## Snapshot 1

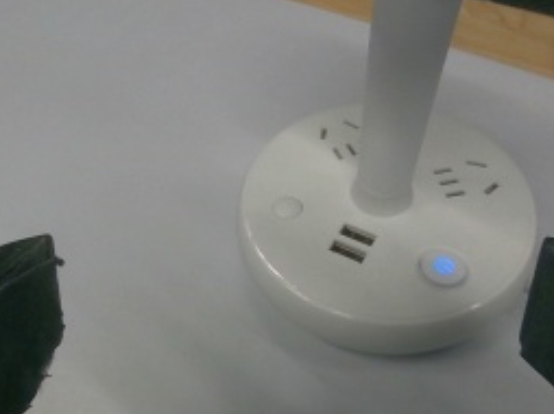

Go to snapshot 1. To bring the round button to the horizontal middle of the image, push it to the left.
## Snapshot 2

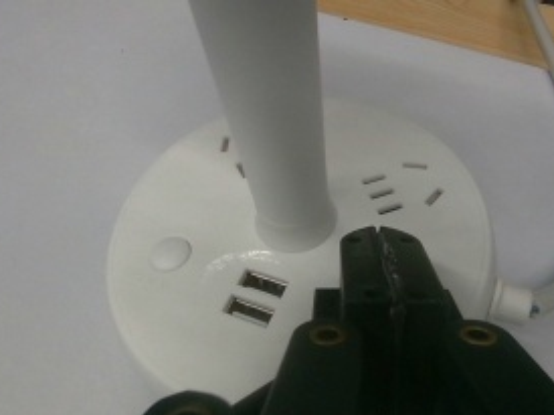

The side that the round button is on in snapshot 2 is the left.
